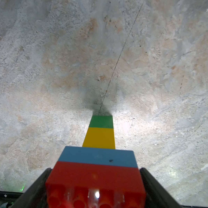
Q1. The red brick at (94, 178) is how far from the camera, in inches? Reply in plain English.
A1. Its depth is about 3 inches.

